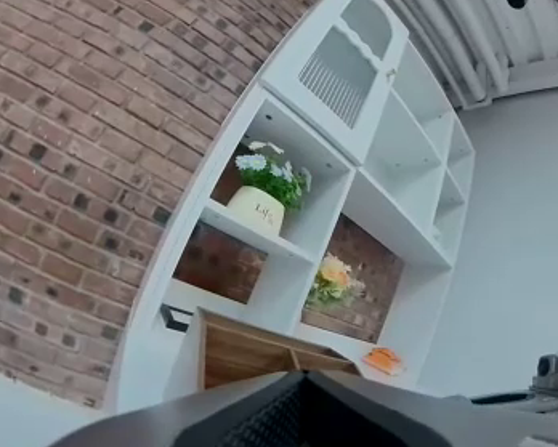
Which is closer to where the photo was taken from, pixel (323,239) or pixel (494,337)?
1) pixel (323,239) 2) pixel (494,337)

1) pixel (323,239)

Give me the range from the camera to pixel (331,220).
1) 338 mm 2) 538 mm

2) 538 mm

What's the camera depth reading for pixel (108,169)?
1) 585 mm 2) 356 mm

1) 585 mm

Let me know the depth of pixel (321,44).
1) 857 mm 2) 522 mm 3) 193 mm 4) 318 mm

2) 522 mm

From the camera, how far is pixel (321,56)?
1) 520 mm 2) 2949 mm 3) 1654 mm 4) 927 mm

1) 520 mm

How far do you reckon pixel (494,337) is from pixel (331,220)?
1) 1122 mm 2) 1989 mm

1) 1122 mm

What's the spatial distance between pixel (321,44) and pixel (321,56)?
1) 41 mm 2) 70 mm

1) 41 mm

